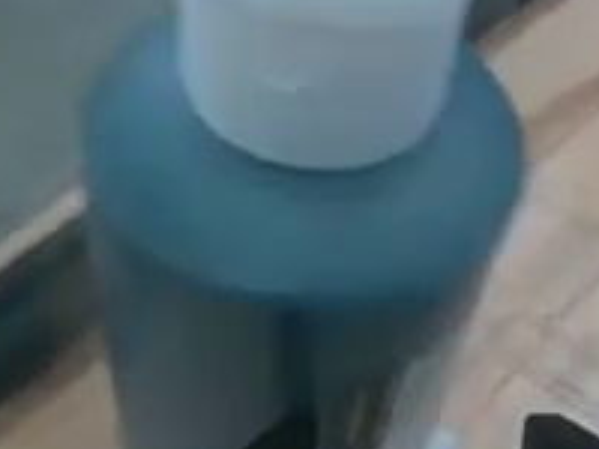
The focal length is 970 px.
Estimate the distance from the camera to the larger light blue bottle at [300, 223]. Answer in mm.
Depth: 92 mm.
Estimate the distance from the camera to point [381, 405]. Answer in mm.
Depth: 108 mm.
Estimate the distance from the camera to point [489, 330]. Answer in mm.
Depth: 259 mm.
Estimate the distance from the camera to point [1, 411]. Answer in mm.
Depth: 233 mm.
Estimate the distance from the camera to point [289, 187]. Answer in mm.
Depth: 93 mm.
